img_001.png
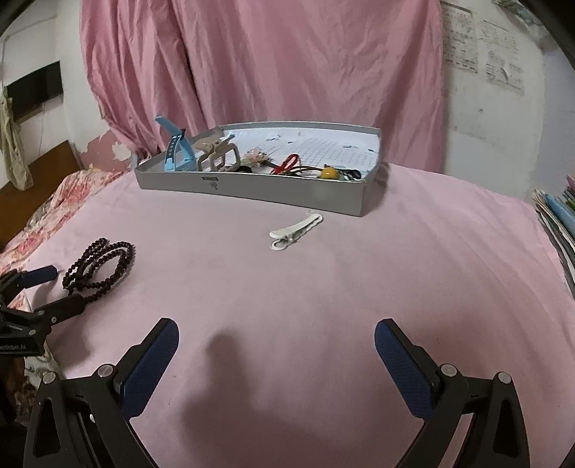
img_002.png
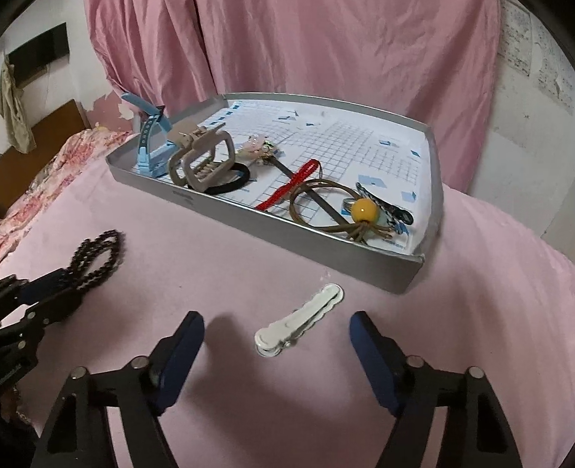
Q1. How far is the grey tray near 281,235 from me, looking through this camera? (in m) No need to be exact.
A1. Around 0.14 metres.

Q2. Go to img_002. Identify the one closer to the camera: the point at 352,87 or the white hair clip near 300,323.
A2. The white hair clip near 300,323 is closer to the camera.

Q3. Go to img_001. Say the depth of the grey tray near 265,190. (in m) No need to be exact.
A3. 0.23 metres.

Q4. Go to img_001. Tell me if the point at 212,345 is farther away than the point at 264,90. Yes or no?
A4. no

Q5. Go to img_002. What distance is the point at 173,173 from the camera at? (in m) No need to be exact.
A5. It's roughly 0.18 metres from the lens.

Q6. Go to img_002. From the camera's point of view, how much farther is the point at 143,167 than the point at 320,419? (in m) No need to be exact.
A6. It's 0.13 metres farther away.

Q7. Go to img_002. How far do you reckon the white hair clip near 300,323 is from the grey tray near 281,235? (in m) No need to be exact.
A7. It comes to 0.05 metres.

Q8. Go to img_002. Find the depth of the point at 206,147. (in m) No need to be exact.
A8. Roughly 0.18 metres from the viewpoint.

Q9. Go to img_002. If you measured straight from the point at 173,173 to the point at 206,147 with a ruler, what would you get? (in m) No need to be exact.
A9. Around 0.04 metres.

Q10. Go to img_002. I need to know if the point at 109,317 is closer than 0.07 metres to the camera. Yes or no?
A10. no

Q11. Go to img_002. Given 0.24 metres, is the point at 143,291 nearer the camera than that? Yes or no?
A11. yes

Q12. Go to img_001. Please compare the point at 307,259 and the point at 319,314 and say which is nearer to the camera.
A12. The point at 319,314 is closer to the camera.

